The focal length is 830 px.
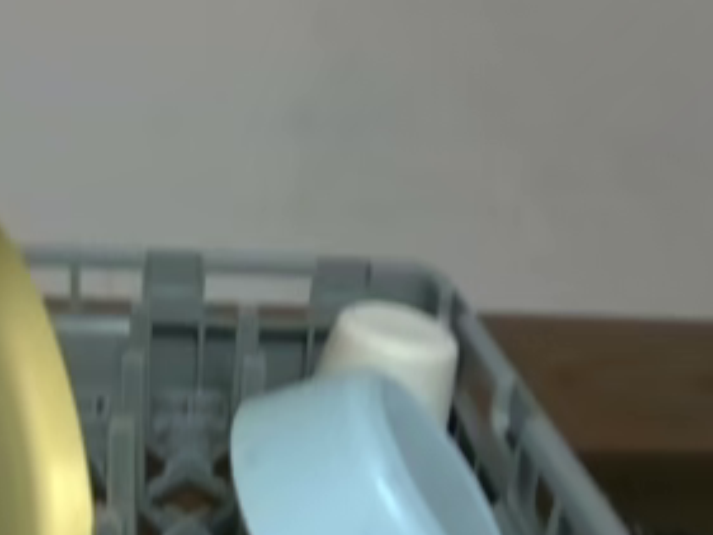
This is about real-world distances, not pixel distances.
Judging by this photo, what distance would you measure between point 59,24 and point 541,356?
0.414m

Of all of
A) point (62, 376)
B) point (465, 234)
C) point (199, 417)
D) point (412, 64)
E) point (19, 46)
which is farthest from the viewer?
point (465, 234)

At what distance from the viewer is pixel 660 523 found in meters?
0.441

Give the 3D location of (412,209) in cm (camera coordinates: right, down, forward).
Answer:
(3.9, -4.4, 63.6)

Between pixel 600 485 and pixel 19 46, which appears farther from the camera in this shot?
pixel 19 46

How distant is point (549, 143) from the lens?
0.637 m

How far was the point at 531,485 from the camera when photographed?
32.6cm

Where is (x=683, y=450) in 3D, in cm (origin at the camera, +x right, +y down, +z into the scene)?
(18.6, 10.6, 50.4)

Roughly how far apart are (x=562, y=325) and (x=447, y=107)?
0.646 ft

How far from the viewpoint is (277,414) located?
0.914 feet

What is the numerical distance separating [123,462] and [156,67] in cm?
33.4

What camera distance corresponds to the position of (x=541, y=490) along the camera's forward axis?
1.044 feet

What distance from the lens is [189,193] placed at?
60.1 cm

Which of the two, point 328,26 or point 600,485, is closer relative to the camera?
point 600,485

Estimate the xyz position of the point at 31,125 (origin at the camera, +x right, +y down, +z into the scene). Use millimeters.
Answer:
(-231, -101, 563)

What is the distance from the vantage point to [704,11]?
2.036 feet

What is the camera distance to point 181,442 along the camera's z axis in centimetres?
43.9

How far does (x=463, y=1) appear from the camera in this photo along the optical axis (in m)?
0.587

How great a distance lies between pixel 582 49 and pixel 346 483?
0.455 m

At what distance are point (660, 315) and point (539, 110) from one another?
0.208 meters

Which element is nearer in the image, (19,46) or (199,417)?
(199,417)

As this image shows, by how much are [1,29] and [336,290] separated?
0.296 meters

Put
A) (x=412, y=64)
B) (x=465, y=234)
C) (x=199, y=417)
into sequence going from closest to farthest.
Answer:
1. (x=199, y=417)
2. (x=412, y=64)
3. (x=465, y=234)
